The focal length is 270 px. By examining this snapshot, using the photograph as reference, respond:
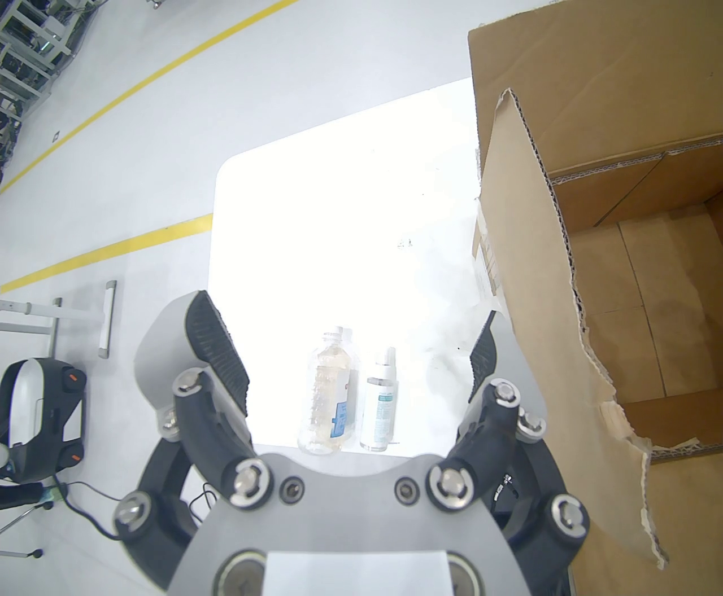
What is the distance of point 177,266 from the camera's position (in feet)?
4.752

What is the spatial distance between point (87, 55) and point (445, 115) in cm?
397.6

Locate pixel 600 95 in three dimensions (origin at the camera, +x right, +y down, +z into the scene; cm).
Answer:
(18.5, -15.2, 18.0)

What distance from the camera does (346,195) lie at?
44.5 cm

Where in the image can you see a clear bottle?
(327,394)

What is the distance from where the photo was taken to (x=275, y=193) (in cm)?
49.7

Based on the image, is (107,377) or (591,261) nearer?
(591,261)

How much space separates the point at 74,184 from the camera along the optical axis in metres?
1.954

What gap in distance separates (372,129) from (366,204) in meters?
0.126

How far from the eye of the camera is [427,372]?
1.248ft

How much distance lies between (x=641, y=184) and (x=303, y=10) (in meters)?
1.899

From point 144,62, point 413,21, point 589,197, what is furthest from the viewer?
point 144,62

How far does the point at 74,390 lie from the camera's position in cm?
150.6

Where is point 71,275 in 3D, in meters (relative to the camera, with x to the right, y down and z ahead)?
(-1.994, -0.176, 1.798)

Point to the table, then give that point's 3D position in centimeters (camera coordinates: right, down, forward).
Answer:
(339, 224), at (-1.9, -12.4, 44.8)

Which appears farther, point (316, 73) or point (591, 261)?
point (316, 73)

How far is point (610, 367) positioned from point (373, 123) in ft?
1.583

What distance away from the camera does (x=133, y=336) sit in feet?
4.906

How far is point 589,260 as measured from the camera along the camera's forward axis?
335 millimetres
